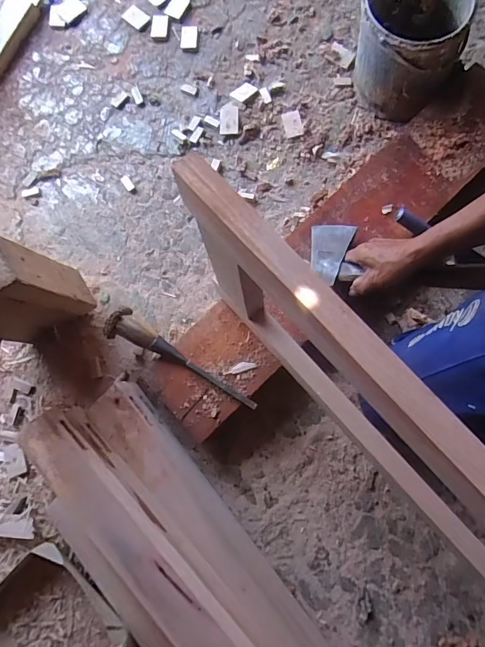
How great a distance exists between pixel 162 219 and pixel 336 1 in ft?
1.95

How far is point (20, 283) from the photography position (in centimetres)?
54.6

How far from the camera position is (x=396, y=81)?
69.6cm

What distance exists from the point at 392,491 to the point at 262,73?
33.14 inches

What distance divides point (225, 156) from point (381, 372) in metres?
0.64

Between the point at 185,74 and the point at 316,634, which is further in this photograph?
the point at 185,74

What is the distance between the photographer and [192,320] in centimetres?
79.8

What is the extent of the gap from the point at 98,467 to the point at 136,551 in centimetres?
13.2

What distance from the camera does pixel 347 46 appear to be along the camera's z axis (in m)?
0.85

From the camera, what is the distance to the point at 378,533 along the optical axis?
27.05 inches

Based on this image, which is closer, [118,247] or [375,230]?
[375,230]

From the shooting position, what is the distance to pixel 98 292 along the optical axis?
2.690ft

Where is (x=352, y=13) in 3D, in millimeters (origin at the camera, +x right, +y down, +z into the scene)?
(233, -648, 849)

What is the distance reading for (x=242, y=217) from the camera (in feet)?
1.22

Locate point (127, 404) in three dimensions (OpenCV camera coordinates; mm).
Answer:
(-180, 128, 706)

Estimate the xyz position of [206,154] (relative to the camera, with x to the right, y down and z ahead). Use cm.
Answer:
(-6.6, -33.6, 84.8)

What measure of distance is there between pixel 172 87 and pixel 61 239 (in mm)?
382

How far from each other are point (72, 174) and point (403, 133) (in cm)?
64.1

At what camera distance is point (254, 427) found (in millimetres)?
749

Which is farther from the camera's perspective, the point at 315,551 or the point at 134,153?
the point at 134,153

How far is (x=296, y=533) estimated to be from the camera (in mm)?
705

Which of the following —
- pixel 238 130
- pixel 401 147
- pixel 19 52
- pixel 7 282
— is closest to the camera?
pixel 7 282

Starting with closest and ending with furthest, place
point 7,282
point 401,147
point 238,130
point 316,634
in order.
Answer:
point 7,282
point 316,634
point 401,147
point 238,130
